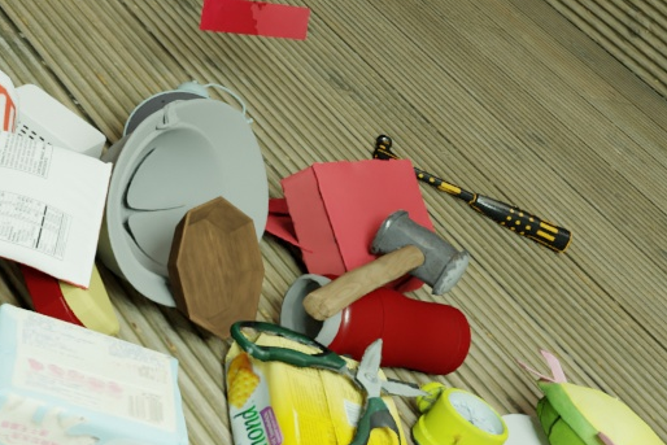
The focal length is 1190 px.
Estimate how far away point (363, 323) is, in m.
1.16
